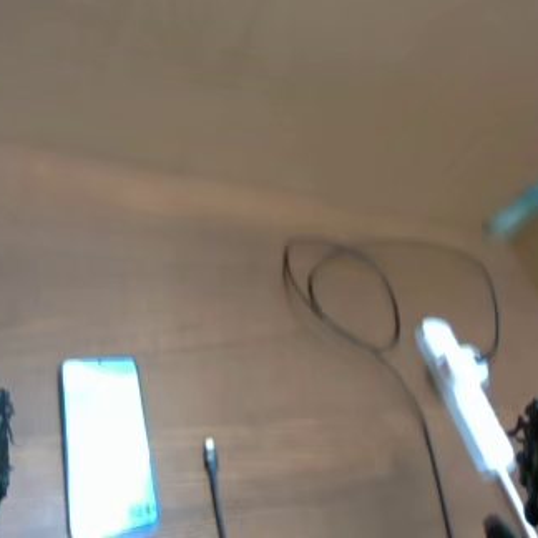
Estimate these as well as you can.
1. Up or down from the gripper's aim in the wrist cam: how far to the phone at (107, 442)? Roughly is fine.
Go 306 millimeters down.
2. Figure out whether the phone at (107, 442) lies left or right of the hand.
For the phone at (107, 442), it's left.
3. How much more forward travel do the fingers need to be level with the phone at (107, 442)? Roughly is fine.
Something like 286 millimeters.
